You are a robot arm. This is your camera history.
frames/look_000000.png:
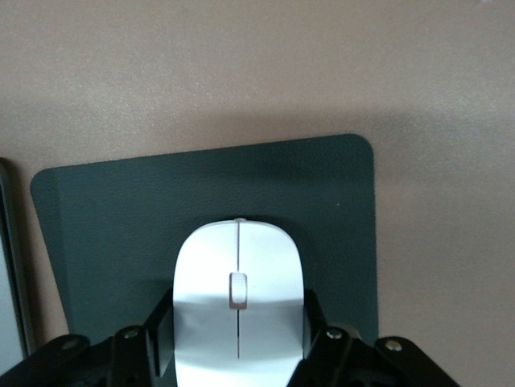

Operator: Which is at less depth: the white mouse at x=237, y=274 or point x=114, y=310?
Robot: the white mouse at x=237, y=274
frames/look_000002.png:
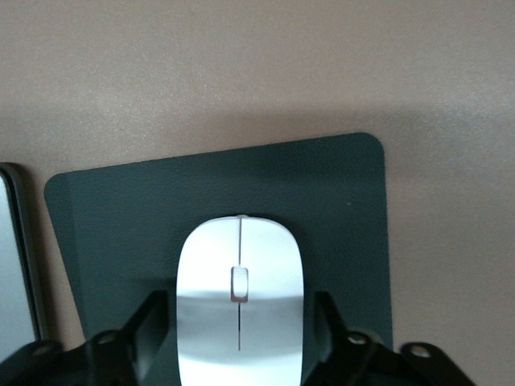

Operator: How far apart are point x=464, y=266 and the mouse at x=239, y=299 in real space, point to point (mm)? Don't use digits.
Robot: one hundred sixteen millimetres
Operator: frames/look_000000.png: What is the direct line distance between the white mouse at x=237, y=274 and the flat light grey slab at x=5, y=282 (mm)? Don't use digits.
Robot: one hundred nine millimetres
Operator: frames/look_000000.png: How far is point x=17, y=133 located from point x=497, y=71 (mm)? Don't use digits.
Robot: two hundred twenty-one millimetres
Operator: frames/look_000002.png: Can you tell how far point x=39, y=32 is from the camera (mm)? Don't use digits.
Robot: one hundred thirty-five millimetres
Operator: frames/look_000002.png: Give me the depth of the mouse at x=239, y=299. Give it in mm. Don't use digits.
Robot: one hundred thirty-six millimetres
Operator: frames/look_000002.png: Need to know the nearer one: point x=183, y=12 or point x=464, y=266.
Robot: point x=183, y=12
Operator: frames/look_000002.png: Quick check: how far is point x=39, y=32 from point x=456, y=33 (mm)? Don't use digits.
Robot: one hundred eighty-two millimetres
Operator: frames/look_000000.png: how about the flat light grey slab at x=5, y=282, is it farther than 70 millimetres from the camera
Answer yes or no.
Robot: yes
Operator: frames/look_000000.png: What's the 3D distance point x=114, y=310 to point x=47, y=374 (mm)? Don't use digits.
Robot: seventy-two millimetres
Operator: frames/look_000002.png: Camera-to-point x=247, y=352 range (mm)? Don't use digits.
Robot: one hundred forty millimetres
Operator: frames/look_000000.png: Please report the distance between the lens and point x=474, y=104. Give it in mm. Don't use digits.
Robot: one hundred forty-three millimetres
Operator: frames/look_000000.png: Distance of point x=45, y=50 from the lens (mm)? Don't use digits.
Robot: one hundred thirty-five millimetres
